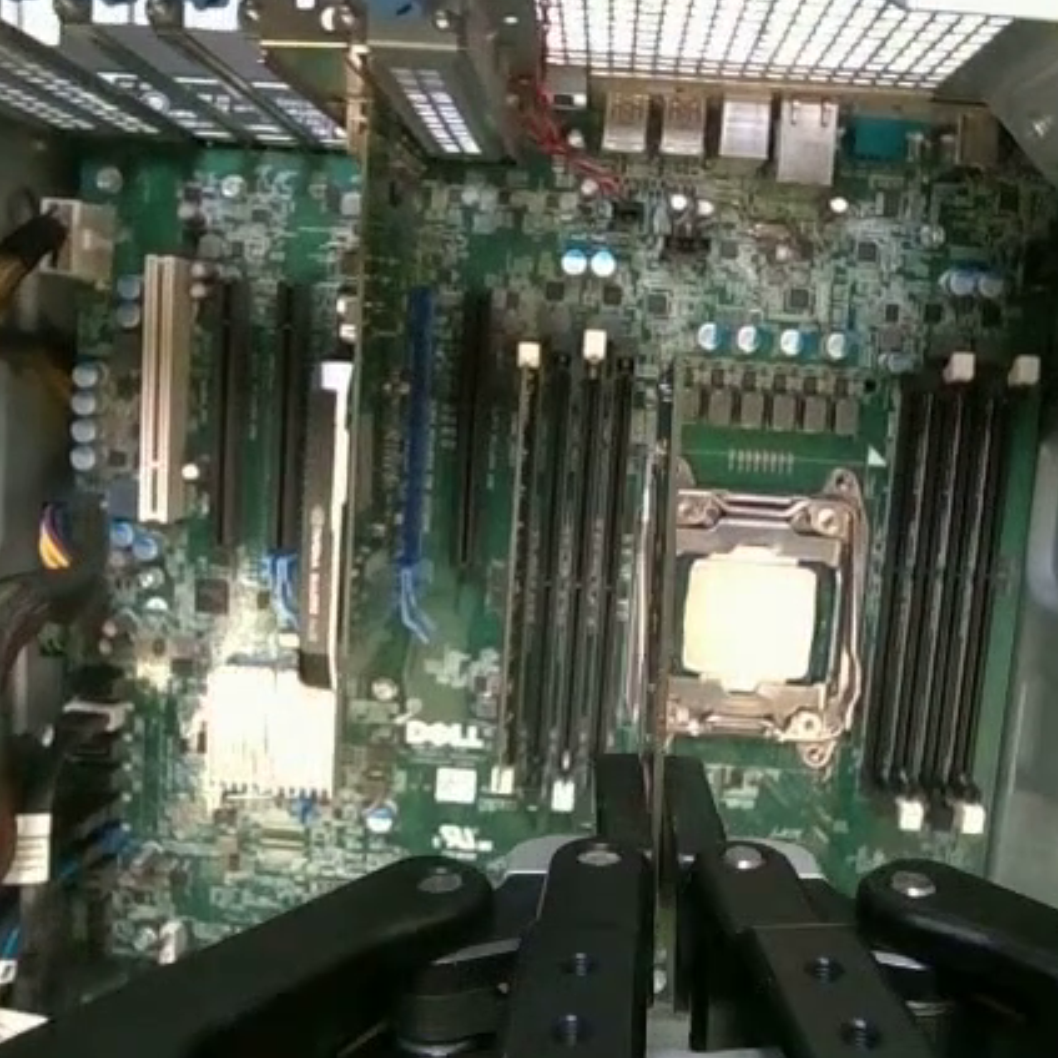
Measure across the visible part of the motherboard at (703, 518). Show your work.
Real size ≈ 30.5 cm
Edge pixels: (112, 550), (1027, 501)
Size in the image = √((1027 − 112)² + (550 − 501)²) = 916 px
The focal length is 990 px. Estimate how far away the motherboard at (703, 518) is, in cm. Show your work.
Distance from the camera = focal length × real size ÷ size in the image = 990 × 30.5 ÷ 916 = 33.0 cm
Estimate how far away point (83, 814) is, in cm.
32.5
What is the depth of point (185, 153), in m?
0.32
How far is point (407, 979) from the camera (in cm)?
9.3
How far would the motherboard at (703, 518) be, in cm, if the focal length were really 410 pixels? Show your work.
Distance from the camera = focal length × real size ÷ size in the image = 410 × 30.5 ÷ 916 = 13.7 cm
